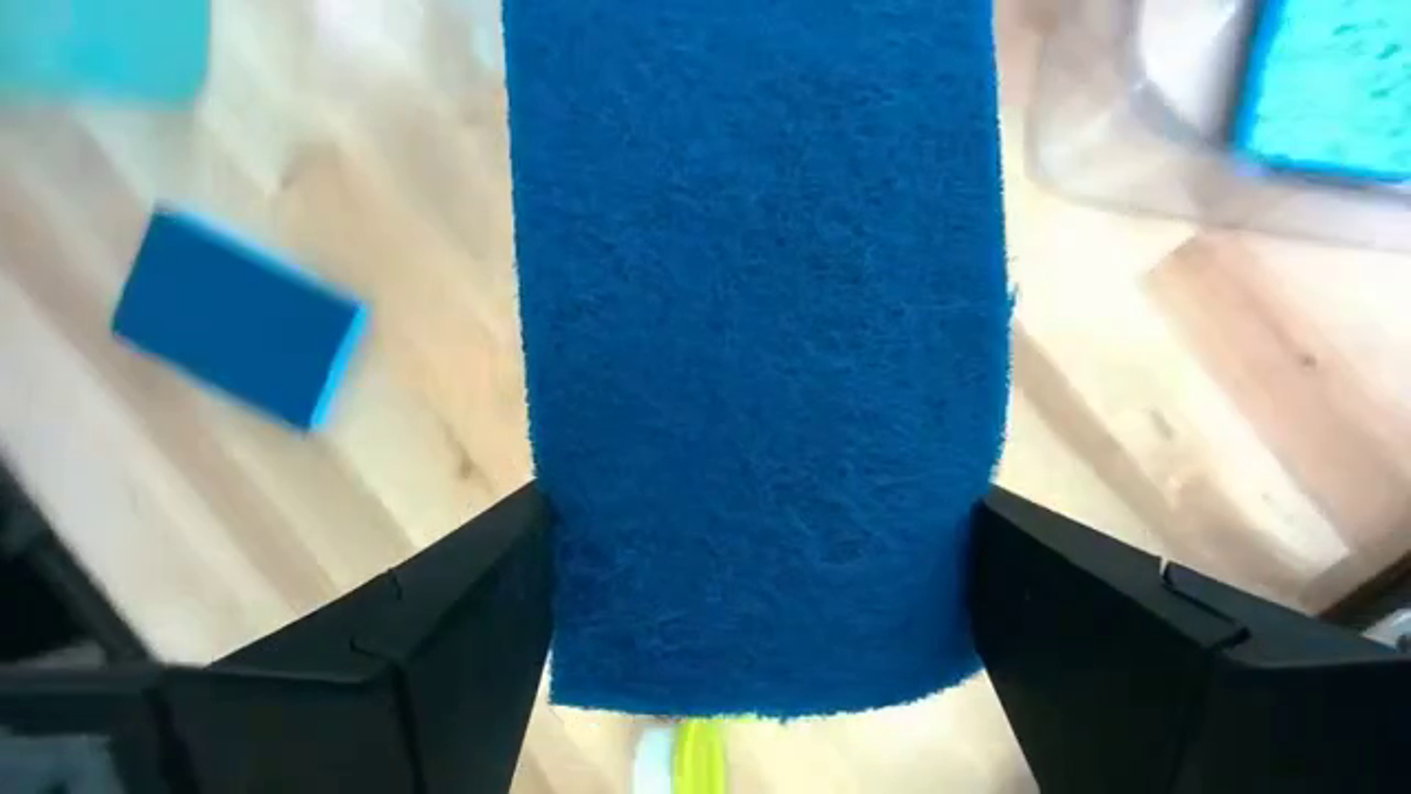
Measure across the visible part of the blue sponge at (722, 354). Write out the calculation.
True span ≈ 6.3 cm
Edges: (527, 365), (1007, 339)
Span in the image = √((1007 − 527)² + (365 − 339)²) = 481 px
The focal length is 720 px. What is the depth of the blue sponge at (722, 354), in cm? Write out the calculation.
Depth = focal length × true span ÷ span in the image = 720 × 6.3 ÷ 481 = 9.4 cm
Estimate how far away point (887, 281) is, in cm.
9.2
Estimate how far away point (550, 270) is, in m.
0.095
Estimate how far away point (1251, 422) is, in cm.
28.4
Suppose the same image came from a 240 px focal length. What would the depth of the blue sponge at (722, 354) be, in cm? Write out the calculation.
Depth = focal length × true span ÷ span in the image = 240 × 6.3 ÷ 481 = 3.1 cm
